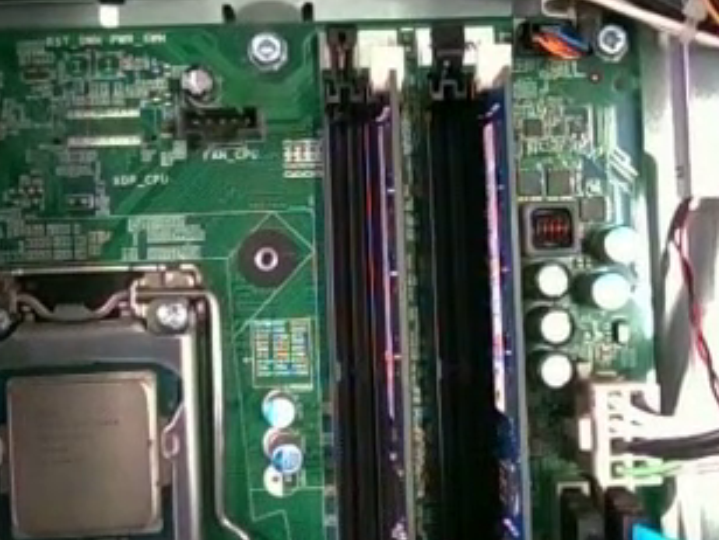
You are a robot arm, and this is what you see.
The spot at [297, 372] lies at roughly 0.192 m from the camera.
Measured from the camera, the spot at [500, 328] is 0.175 m away.
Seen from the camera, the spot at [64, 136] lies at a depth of 0.191 m.
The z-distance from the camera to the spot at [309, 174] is 0.193 m.
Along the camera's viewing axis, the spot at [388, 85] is 0.183 m out.
